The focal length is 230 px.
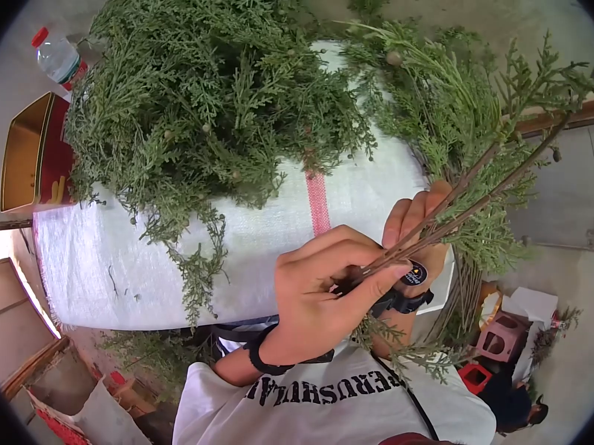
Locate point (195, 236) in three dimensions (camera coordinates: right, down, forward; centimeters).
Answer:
(-15.1, 2.2, 31.8)

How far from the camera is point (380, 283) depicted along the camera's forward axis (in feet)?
0.502

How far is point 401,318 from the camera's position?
0.945ft

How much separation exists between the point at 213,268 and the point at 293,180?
0.176m

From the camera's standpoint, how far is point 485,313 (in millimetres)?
1281

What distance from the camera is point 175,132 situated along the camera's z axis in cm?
16.1

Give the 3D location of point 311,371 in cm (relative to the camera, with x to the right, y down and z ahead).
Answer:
(2.1, 23.4, 30.3)

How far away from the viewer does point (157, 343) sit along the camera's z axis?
558mm

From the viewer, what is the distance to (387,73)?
0.339 m

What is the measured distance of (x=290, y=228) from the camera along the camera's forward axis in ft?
1.137

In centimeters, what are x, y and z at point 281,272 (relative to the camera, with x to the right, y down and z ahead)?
(-1.1, 3.5, 15.7)

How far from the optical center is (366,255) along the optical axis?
0.506 ft

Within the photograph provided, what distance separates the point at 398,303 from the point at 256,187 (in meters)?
0.254

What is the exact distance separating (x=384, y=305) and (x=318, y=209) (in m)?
0.173

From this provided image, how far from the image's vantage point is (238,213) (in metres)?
0.332
